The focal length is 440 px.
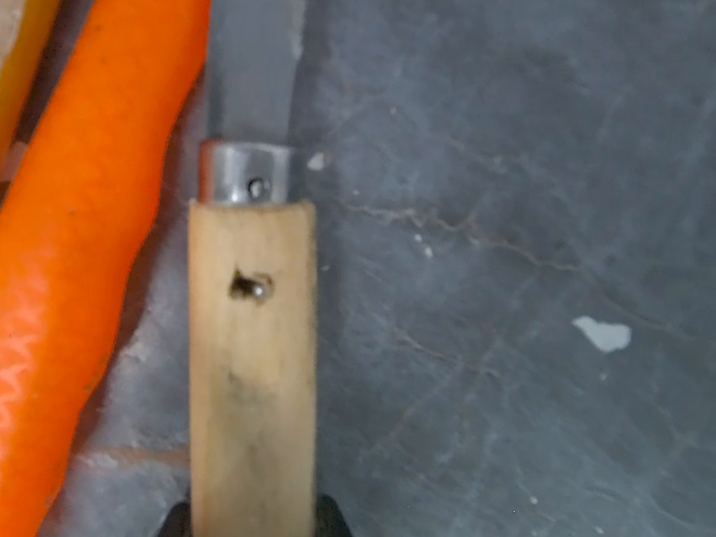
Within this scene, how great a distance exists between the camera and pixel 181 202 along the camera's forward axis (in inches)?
3.04

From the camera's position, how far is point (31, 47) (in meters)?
0.056

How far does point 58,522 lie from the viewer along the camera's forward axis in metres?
0.083

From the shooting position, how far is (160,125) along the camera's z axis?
6.5cm

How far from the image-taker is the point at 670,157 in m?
0.096

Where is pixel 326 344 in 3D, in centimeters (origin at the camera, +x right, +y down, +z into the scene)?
(-0.7, 1.4, 8.9)

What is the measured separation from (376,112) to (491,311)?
1.66 inches

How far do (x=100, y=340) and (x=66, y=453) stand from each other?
22 millimetres

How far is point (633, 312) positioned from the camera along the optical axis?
10.1 centimetres

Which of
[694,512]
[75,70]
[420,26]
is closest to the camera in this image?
[75,70]

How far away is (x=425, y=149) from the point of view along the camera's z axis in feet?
0.281

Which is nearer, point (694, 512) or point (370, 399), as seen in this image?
point (370, 399)

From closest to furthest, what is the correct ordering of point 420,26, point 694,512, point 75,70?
point 75,70 < point 420,26 < point 694,512

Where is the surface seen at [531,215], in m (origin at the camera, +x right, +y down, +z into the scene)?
(0.030, -0.009, 0.093)

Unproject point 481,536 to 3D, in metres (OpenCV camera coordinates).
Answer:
(0.025, 0.054, 0.105)

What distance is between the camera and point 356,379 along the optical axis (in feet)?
0.301

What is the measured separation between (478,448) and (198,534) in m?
0.059

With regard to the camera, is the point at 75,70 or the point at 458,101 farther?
the point at 458,101

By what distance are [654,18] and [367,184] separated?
0.177 feet

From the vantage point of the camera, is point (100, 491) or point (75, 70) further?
point (100, 491)

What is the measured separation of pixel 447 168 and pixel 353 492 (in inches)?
2.54

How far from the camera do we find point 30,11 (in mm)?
54

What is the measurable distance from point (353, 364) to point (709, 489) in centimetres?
8.0
